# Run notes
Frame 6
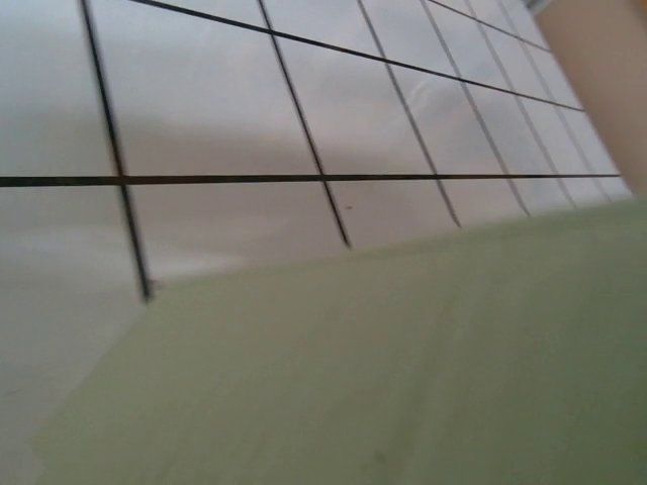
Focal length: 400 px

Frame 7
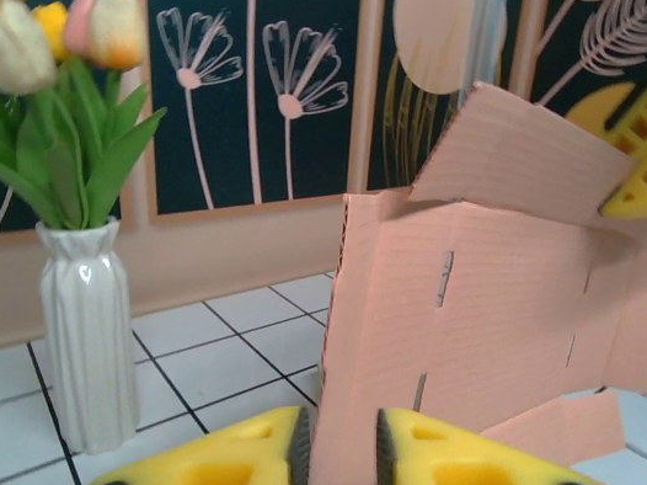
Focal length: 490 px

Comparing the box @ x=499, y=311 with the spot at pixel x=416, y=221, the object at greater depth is the box @ x=499, y=311.
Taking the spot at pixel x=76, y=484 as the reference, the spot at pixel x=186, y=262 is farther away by thirty centimetres.
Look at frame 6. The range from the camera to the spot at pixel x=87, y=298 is thirteen centimetres.
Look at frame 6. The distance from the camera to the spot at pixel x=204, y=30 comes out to twenty-one centimetres.
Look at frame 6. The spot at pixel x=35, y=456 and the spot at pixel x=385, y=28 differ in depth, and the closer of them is the spot at pixel x=35, y=456.
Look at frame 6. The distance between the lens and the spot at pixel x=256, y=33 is twenty-three centimetres.
